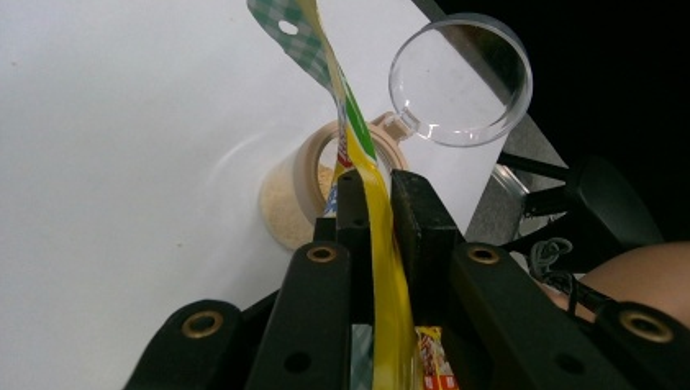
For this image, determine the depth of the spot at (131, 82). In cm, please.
The distance from the camera to the spot at (131, 82) is 25.8 cm.
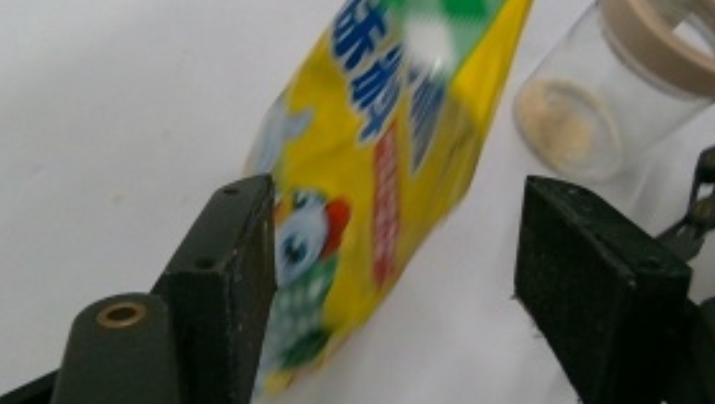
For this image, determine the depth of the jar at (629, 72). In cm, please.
The distance from the camera to the jar at (629, 72) is 26.2 cm.
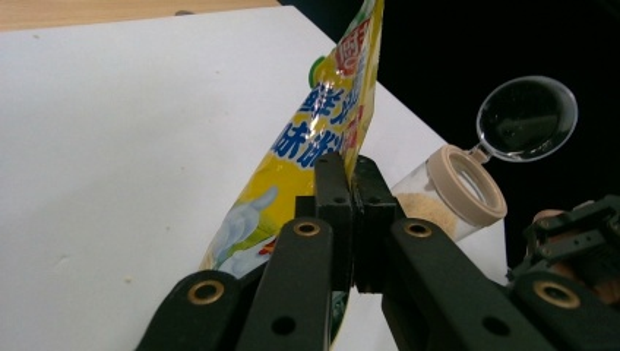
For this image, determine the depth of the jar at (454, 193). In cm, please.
The distance from the camera to the jar at (454, 193) is 26.1 cm.
